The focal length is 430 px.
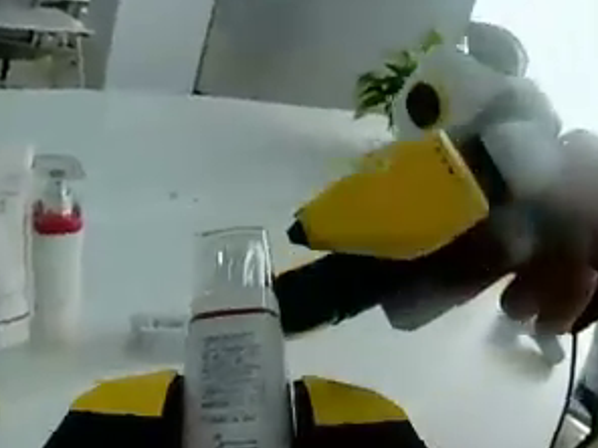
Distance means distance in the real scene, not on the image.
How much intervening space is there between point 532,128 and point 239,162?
704 mm

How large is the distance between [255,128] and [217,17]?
286.1cm

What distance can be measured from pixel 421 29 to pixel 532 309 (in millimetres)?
2555

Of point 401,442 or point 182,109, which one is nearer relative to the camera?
point 401,442

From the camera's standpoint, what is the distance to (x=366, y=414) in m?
0.089

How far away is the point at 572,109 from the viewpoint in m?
1.851

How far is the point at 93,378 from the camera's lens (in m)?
0.313

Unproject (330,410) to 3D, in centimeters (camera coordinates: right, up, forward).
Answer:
(0.8, -4.3, 9.1)

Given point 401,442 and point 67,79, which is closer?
point 401,442

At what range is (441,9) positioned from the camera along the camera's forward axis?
222.0 centimetres

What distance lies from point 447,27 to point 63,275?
2509 mm

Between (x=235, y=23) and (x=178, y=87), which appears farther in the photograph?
(x=235, y=23)

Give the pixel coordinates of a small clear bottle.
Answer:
[156, 321]

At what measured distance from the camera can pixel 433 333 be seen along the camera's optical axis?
1.712ft

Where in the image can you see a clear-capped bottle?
[233,434]

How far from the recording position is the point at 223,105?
116.4cm

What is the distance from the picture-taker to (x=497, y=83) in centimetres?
17.0

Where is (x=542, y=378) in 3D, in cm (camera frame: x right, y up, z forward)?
(33.6, -21.5, 48.9)

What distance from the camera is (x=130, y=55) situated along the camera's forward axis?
97.25 inches
